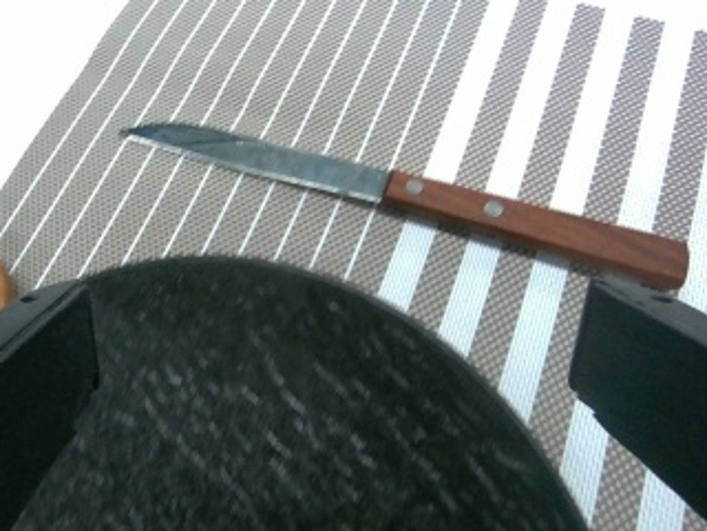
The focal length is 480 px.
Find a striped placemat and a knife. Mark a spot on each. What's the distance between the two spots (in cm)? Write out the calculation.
Striped placemat: pixel (571, 105), depth ≈ 18.2 cm
Knife: pixel (617, 248), depth ≈ 15.2 cm
Offset across the image ≈ 5.6 cm
Depth offset = 18.2 - 15.2 = 3.0 cm
Total distance = √(offset across the image² + depth offset²) = √(5.6² + 3.0²) = 6.4 cm
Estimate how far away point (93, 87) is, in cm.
20.3
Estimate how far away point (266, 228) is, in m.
0.174
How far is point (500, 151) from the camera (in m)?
0.177
